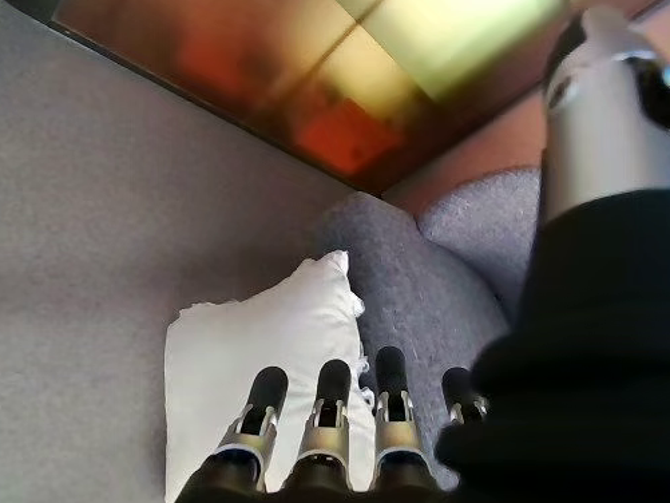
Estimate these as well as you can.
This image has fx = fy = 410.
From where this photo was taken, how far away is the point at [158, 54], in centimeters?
97.8 centimeters
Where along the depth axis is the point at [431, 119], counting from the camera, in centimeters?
131.6 centimeters
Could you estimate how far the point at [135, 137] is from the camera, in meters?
0.884 meters
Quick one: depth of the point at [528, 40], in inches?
44.9 inches
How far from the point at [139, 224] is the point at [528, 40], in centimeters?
110.7 centimeters
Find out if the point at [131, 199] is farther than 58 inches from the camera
no
